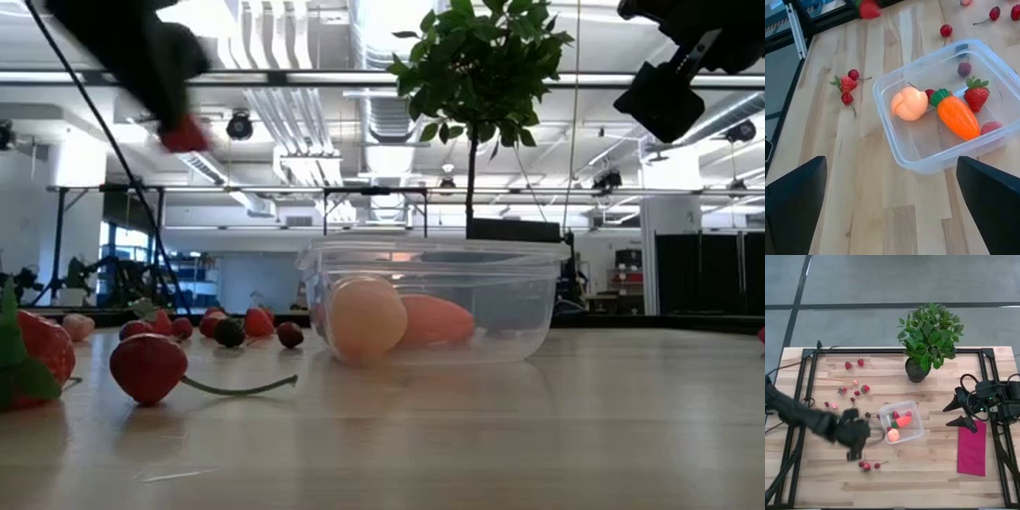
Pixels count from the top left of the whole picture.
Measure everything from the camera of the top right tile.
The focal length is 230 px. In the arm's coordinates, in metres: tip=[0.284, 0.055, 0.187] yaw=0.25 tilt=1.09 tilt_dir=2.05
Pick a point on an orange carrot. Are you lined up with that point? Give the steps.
Orange carrot: pixel (958, 117)
Going straight down, the gripper lands at: (956, 249)
Offset right in the image ≈ 0.038 m
Offset up in the image ≈ 0.146 m
Image right, in the arm's axes = (cos(yaw), sin(yaw)) = (cos(0.25), sin(0.25)) = (0.969, 0.247)
Image up, in the arm's axes = (-sin(yaw), cos(yaw)) = (-0.247, 0.969)
Move = offset right * image right + offset up * image up = 0.038 * (0.969, 0.247) + 0.146 * (-0.247, 0.969) = (0.001, 0.151) m
New position = tip + move = (0.284, 0.055) + (0.001, 0.151) = (0.285, 0.206) m
Distance to move = sqrt(0.001^2 + 0.151^2) = 0.151 m
Lined up (within 0.02 m)? 0.151 >= 0.02, so no
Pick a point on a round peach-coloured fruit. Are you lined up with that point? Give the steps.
Round peach-coloured fruit: pixel (909, 104)
Going straight down, the gripper lands at: (956, 249)
Offset right in the image ≈ -0.021 m
Offset up in the image ≈ 0.184 m
Image right, in the arm's axes = (cos(yaw), sin(yaw)) = (cos(0.25), sin(0.25)) = (0.969, 0.247)
Image up, in the arm's axes = (-sin(yaw), cos(yaw)) = (-0.247, 0.969)
Move = offset right * image right + offset up * image up = -0.021 * (0.969, 0.247) + 0.184 * (-0.247, 0.969) = (-0.066, 0.173) m
New position = tip + move = (0.284, 0.055) + (-0.066, 0.173) = (0.218, 0.228) m
Distance to move = sqrt((-0.066)^2 + 0.173^2) = 0.185 m
Lined up (within 0.02 m)? 0.185 >= 0.02, so no
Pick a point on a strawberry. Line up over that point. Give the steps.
Strawberry: pixel (976, 95)
Going straight down, the gripper lands at: (956, 249)
Offset right in the image ≈ 0.070 m
Offset up in the image ≈ 0.180 m
Image right, in the arm's axes = (cos(yaw), sin(yaw)) = (cos(0.25), sin(0.25)) = (0.969, 0.247)
Image up, in the arm's axes = (-sin(yaw), cos(yaw)) = (-0.247, 0.969)
Move = offset right * image right + offset up * image up = 0.070 * (0.969, 0.247) + 0.180 * (-0.247, 0.969) = (0.023, 0.192) m
New position = tip + move = (0.284, 0.055) + (0.023, 0.192) = (0.307, 0.247) m
Distance to move = sqrt(0.023^2 + 0.192^2) = 0.193 m
Already lined up (within 0.02 m)? 0.193 >= 0.02, so no
